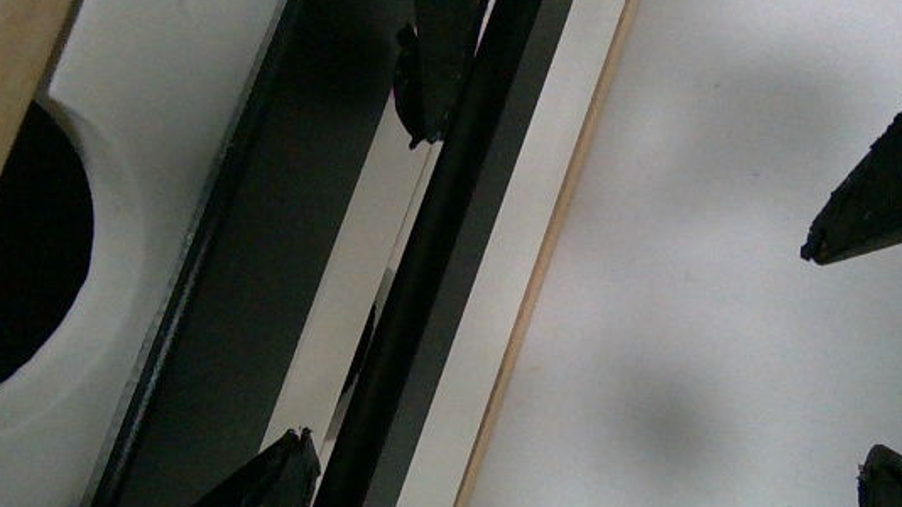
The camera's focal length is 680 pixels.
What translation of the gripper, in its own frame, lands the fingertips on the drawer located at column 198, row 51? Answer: Shift 5.2 centimeters to the left, 5.3 centimeters up and 1.8 centimeters forward.
